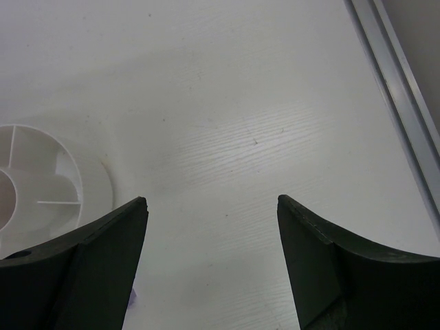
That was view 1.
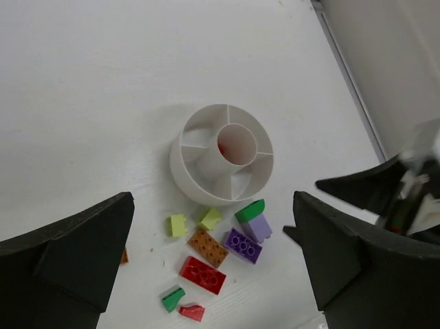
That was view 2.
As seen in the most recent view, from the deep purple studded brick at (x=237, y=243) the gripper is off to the left.
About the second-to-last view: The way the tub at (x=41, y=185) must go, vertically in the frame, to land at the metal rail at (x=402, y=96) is up.
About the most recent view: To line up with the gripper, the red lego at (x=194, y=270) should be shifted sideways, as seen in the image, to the right.
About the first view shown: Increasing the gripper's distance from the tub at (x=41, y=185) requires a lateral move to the right.
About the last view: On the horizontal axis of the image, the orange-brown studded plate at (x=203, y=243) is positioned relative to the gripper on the left.
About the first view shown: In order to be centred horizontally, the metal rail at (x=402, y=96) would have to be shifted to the left.
